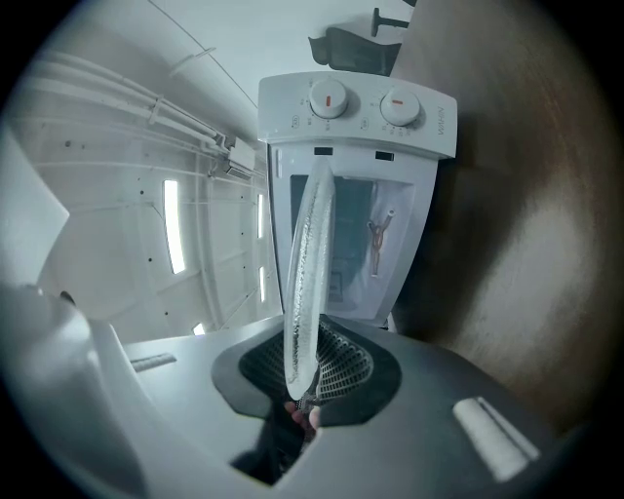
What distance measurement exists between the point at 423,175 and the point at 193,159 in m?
3.439

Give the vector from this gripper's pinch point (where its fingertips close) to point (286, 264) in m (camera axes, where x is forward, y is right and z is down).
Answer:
(0.148, -0.039, -0.020)

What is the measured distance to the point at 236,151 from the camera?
2.614 metres

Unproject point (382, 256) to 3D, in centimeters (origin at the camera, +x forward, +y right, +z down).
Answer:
(23.6, 11.9, 1.9)

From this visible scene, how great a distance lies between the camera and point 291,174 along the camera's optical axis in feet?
0.635

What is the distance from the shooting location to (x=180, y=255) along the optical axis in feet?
5.364

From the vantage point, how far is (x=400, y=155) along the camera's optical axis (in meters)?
0.158

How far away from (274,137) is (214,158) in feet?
11.311

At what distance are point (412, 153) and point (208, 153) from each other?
342.8 cm

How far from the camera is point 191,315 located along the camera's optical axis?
2404mm

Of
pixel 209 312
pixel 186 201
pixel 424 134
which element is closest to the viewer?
pixel 424 134

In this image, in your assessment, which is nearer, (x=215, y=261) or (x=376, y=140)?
(x=376, y=140)

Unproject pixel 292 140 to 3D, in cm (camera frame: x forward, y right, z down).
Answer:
(16.5, -2.5, -13.3)

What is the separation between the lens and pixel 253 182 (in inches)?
156.56

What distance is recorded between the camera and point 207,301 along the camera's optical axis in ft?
9.402

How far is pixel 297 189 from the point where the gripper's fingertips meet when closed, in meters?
0.168

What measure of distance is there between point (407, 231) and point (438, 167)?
0.107 meters

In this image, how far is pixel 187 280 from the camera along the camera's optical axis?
238.0cm

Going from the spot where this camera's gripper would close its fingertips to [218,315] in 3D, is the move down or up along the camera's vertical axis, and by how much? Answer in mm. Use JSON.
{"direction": "down", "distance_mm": 1712}

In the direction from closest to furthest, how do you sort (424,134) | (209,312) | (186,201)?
(424,134)
(186,201)
(209,312)

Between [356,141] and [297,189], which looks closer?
[356,141]

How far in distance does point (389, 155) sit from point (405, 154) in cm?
2.1

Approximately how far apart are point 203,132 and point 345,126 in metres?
2.789

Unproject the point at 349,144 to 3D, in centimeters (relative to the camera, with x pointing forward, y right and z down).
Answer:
(16.3, 4.7, -12.8)

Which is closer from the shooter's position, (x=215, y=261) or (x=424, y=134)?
(x=424, y=134)

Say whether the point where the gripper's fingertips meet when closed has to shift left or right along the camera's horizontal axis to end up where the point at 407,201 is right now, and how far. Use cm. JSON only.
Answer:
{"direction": "right", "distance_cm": 14.3}

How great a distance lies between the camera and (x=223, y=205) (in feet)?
10.569
